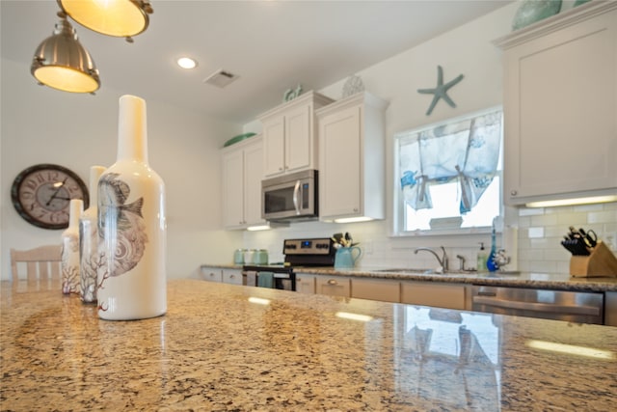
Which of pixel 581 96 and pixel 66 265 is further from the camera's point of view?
pixel 581 96

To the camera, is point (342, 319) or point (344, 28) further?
point (344, 28)

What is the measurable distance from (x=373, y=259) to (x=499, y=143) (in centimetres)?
137

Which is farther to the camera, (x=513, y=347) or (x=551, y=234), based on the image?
(x=551, y=234)

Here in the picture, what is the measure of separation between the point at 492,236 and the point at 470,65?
1.29 meters

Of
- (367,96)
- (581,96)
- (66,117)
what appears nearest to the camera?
(581,96)

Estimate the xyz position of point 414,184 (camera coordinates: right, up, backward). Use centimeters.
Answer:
(89, 18, -304)

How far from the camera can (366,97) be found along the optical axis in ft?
9.78

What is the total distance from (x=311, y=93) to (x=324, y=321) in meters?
2.88

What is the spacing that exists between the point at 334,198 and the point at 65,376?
279cm

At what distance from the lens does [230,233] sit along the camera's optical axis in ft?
15.5

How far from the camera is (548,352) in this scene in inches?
18.2

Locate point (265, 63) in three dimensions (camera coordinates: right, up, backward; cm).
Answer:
(-39, 128, -324)

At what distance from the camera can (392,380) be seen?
36cm

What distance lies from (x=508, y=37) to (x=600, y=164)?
913mm

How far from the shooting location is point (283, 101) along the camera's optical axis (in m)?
3.72

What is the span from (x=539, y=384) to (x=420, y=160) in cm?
280

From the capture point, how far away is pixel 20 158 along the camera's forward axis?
10.6 ft

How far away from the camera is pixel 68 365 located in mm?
416

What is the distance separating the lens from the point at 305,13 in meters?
2.55

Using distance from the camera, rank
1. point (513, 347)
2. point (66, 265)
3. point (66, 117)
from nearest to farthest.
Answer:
point (513, 347) → point (66, 265) → point (66, 117)

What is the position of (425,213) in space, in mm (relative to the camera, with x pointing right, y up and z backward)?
(968, -64, -2975)

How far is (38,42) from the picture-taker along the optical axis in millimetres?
2965
